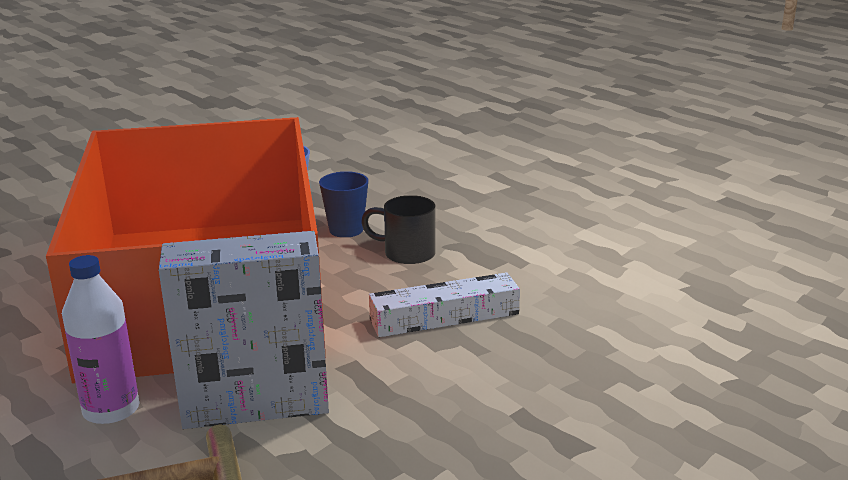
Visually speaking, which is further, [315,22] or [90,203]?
[315,22]

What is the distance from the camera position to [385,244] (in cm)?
145.1

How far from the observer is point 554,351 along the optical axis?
122.7cm

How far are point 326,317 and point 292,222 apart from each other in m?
0.29

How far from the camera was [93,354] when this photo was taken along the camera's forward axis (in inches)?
41.95

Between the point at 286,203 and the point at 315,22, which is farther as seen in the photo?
the point at 315,22

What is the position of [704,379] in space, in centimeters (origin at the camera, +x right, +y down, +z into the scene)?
(33.0, 16.4, 117.0)

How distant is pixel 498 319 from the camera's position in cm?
129.6

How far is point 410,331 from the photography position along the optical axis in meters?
1.27

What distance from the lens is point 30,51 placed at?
2441 millimetres

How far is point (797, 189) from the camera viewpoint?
1.65 metres

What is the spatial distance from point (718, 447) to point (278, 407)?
47.8cm

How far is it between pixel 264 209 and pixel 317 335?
0.52m

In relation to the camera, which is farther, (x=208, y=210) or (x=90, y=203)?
(x=208, y=210)

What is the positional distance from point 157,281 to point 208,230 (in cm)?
40.3

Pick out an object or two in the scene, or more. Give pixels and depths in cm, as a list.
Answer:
- cup (344, 202): 147.7 cm
- box (443, 304): 126.5 cm

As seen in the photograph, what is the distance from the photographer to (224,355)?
1.06 meters

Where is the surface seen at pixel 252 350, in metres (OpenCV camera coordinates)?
(-0.184, 0.118, 1.065)
